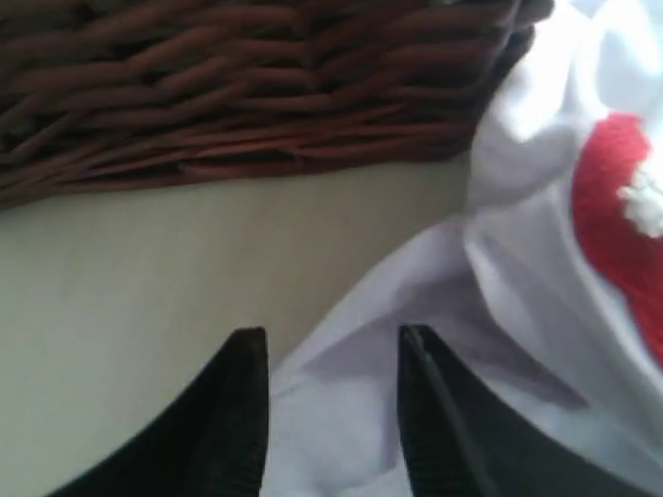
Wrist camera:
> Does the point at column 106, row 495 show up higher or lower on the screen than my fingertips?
lower
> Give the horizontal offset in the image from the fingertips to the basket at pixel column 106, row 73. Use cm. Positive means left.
5.6
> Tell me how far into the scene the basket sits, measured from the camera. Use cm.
14.8
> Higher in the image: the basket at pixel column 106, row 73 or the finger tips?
the basket at pixel column 106, row 73
